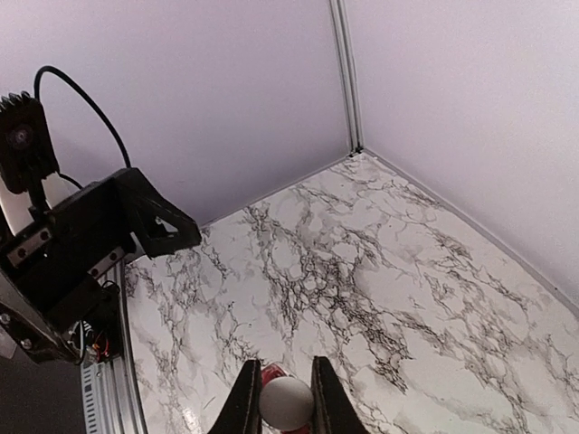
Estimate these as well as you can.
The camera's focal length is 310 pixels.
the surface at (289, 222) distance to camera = 0.689 m.
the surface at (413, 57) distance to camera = 0.541 m.
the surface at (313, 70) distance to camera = 0.724 m.
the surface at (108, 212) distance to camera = 0.195 m.
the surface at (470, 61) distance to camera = 0.421 m.
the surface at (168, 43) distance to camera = 0.547 m.
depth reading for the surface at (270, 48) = 0.648 m.
